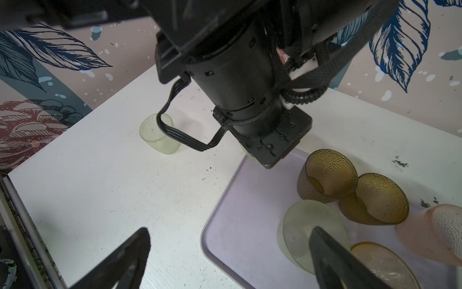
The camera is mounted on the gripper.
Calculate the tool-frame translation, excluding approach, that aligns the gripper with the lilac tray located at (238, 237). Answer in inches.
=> right by 0.7, down by 7.9
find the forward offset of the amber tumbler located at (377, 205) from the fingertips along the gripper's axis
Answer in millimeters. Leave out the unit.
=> 146
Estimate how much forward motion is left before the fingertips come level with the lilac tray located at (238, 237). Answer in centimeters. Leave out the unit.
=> 13.6
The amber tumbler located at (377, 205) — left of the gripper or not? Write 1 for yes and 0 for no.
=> 0
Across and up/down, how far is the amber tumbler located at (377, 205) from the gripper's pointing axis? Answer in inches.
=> right by 10.5, down by 5.4
